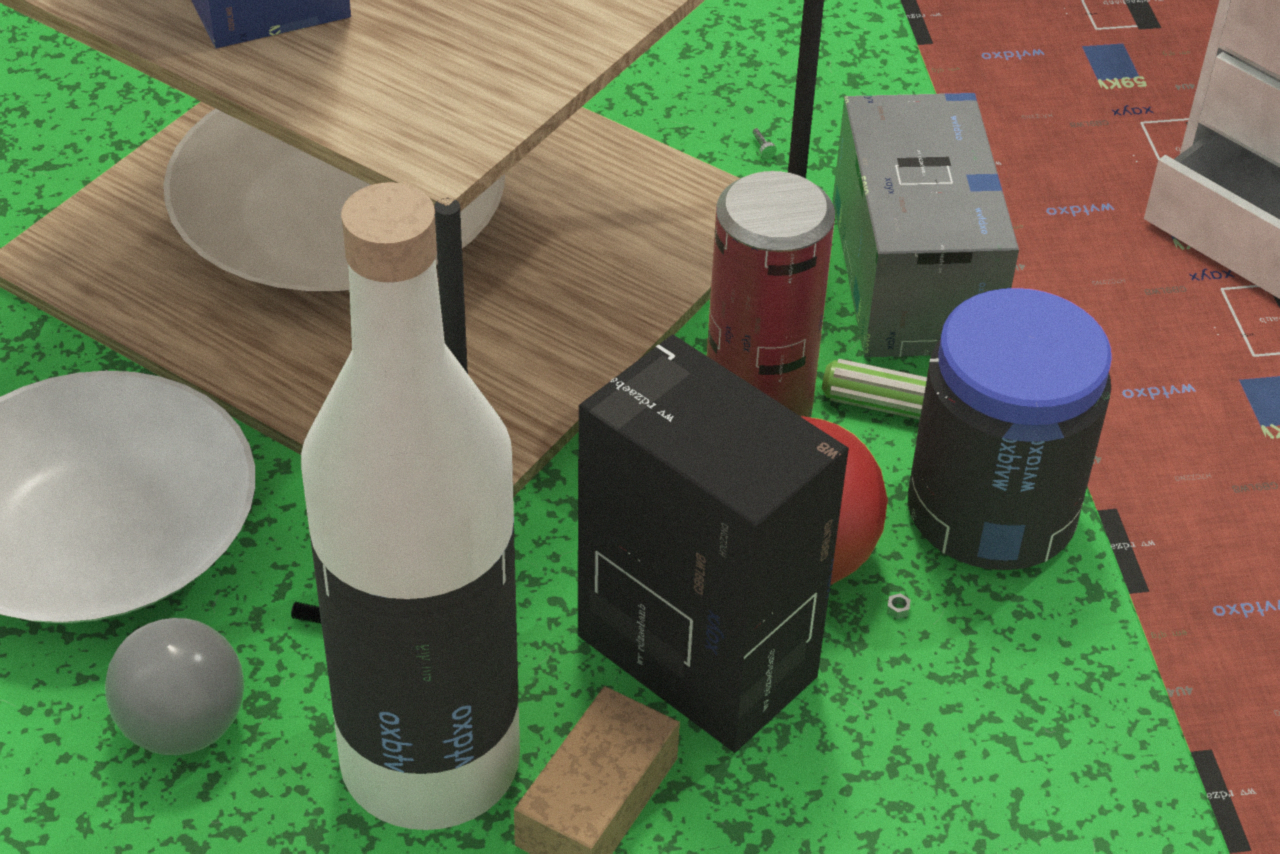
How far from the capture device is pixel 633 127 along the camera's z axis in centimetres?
122.1

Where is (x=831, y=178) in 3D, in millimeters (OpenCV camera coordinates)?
(104, -136, 1195)

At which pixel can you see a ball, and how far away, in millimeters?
[174,686], 886 millimeters

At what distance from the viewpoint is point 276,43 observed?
3.046ft

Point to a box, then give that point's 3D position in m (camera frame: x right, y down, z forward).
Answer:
(918, 216), at (0.136, -0.102, 1.066)

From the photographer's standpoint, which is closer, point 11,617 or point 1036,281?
point 11,617

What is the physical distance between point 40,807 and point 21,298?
313 millimetres

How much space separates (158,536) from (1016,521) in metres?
0.388

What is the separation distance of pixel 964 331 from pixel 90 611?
0.401 meters

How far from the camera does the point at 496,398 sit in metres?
1.061

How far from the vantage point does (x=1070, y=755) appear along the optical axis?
3.066ft

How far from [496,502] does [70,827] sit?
10.03 inches

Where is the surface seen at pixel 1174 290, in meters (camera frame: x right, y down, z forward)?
(0.574, -0.147, 2.353)

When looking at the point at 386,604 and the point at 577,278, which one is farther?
the point at 577,278

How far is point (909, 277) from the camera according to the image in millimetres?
1060

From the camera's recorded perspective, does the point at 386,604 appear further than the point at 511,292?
No

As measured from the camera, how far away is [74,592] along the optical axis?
3.208ft

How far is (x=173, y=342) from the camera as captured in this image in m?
1.083

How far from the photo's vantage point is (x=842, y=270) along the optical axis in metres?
1.144
